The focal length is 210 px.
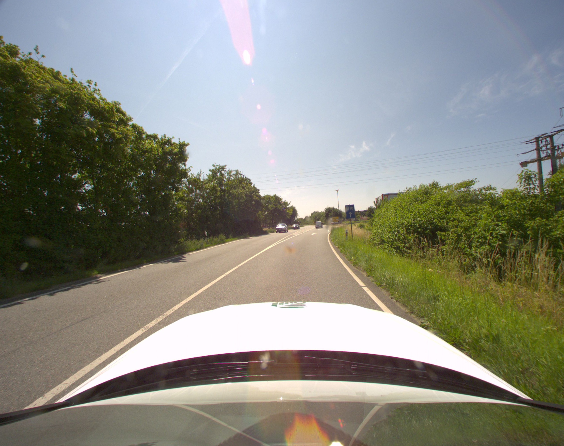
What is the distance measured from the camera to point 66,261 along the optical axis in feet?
24.6

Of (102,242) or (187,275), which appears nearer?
(187,275)

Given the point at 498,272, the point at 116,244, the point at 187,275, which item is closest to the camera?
the point at 498,272

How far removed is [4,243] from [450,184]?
17.2 m

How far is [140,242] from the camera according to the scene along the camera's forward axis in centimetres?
1058

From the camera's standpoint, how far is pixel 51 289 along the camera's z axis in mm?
5097

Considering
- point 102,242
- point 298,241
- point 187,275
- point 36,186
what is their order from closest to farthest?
point 187,275, point 36,186, point 102,242, point 298,241

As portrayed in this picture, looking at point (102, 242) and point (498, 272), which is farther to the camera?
point (102, 242)

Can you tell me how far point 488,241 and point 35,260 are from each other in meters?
13.2

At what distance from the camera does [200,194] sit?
18719 millimetres

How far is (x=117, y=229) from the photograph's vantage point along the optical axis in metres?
9.96

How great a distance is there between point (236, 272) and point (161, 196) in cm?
1048

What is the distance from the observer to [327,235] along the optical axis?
2230 cm

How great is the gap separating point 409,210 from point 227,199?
61.9ft

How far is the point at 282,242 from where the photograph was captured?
1590cm

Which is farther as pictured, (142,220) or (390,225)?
(142,220)

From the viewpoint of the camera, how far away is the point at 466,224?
19.9 feet

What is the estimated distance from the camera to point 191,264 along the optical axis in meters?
7.84

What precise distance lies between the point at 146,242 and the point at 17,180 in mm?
5203

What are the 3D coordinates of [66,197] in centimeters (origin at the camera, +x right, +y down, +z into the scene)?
(-826, -91, 793)

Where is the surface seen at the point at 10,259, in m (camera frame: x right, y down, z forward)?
(-8.02, 1.09, 6.14)

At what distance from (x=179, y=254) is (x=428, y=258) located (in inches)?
431

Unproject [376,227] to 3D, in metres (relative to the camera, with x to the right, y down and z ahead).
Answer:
(5.57, 0.31, 12.97)
